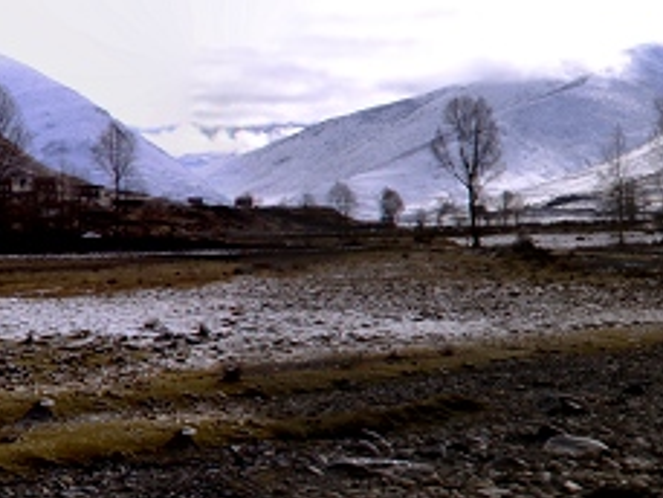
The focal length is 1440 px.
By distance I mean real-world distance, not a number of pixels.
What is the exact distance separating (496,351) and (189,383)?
8260 mm

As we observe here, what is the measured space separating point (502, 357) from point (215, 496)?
13.7 meters

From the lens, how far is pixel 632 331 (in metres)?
38.1

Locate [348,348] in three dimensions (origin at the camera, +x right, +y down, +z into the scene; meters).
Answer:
(0.48, 2.32, 33.66)

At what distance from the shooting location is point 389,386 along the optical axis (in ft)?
90.0

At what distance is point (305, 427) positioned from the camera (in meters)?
23.1

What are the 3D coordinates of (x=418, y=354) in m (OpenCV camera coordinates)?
(2.00, 2.34, 32.02)

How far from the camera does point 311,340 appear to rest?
3591 cm

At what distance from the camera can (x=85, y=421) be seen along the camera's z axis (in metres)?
23.5

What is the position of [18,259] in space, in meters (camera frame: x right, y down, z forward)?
(-16.75, 0.51, 80.24)

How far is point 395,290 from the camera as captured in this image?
54.2 m

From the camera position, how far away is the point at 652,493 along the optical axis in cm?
1856

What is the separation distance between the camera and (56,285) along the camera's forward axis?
5827 centimetres

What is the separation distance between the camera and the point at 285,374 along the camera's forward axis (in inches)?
1132

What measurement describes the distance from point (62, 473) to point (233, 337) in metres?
16.9

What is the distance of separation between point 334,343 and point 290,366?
16.2 feet
